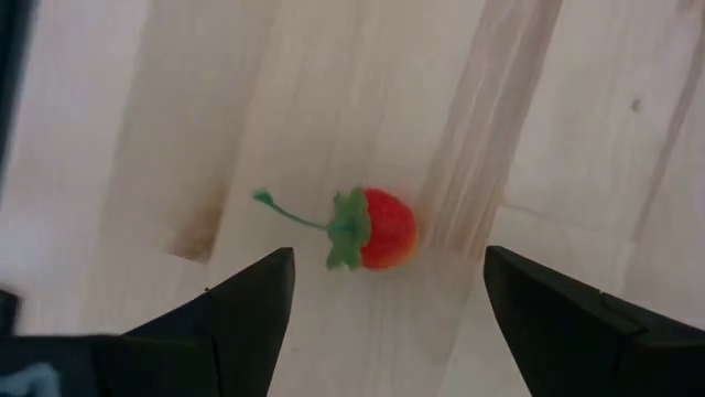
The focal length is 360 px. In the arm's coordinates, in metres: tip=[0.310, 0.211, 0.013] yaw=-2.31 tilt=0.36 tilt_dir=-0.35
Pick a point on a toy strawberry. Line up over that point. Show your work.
Toy strawberry: at (375, 229)
Where the gripper would land: (388, 262)
Offset right in the image: about -0.004 m
Offset up in the image: about 0.010 m
Image right, in the arm's axes = (cos(yaw), sin(yaw)) = (cos(-2.31), sin(-2.31)) = (-0.674, -0.739)
Image up, in the arm's axes = (-sin(yaw), cos(yaw)) = (0.739, -0.674)
Move = offset right * image right + offset up * image up = -0.004 * (-0.674, -0.739) + 0.010 * (0.739, -0.674) = (0.010, -0.004) m
New position = tip + move = (0.310, 0.211) + (0.010, -0.004) = (0.320, 0.207) m
Distance to move = sqrt(0.010^2 + (-0.004)^2) = 0.011 m
Already lined up (within 0.02 m)? 0.011 < 0.02, so yes
